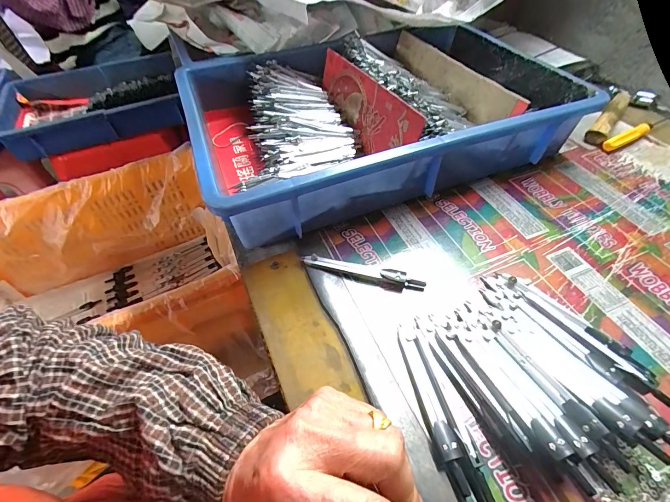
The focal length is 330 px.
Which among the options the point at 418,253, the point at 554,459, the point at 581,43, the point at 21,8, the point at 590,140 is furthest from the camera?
the point at 21,8

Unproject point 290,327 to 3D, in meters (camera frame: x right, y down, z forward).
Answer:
(-0.037, 0.063, 0.275)

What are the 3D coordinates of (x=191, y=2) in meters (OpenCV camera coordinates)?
(-0.188, -0.325, 0.432)

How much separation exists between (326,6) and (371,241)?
29.7 cm

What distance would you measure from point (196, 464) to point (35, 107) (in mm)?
1100

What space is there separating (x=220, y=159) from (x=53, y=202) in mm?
375

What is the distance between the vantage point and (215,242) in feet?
2.144

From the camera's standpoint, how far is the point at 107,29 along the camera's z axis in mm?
969

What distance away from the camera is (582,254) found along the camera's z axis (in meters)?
0.318

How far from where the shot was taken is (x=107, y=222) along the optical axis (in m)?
0.667

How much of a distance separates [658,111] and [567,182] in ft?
0.765

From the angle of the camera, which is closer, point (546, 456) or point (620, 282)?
point (546, 456)

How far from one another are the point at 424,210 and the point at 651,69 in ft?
1.377

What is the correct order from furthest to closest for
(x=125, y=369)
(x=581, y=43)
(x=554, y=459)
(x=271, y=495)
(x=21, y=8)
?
(x=21, y=8) → (x=581, y=43) → (x=125, y=369) → (x=554, y=459) → (x=271, y=495)

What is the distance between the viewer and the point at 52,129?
694mm

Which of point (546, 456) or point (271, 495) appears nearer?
point (271, 495)

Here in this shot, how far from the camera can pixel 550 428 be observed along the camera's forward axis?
19.9cm

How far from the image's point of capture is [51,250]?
62.6 cm

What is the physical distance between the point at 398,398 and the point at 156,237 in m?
0.680

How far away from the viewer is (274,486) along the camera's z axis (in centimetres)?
14.3

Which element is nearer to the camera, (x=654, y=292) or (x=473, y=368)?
(x=473, y=368)

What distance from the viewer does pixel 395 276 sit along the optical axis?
298mm

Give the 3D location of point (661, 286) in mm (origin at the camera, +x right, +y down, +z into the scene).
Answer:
(289, 31, 293)
